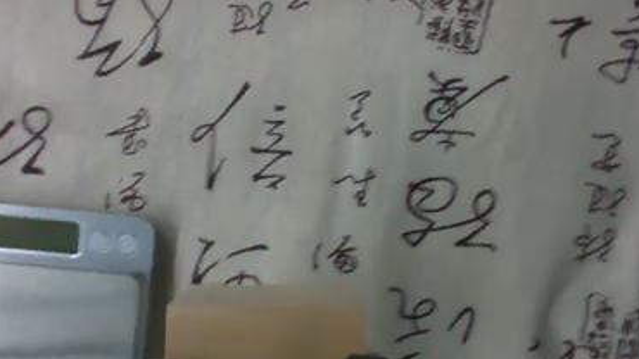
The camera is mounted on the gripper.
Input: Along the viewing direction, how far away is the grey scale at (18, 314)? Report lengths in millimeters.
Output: 330 millimeters
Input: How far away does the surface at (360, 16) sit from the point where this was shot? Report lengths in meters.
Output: 0.341 meters
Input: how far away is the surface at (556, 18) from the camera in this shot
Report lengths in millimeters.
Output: 335 millimeters
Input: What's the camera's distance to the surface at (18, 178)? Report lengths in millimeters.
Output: 339 millimeters
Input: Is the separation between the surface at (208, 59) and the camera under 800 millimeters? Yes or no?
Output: Yes
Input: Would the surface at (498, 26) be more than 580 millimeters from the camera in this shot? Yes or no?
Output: No
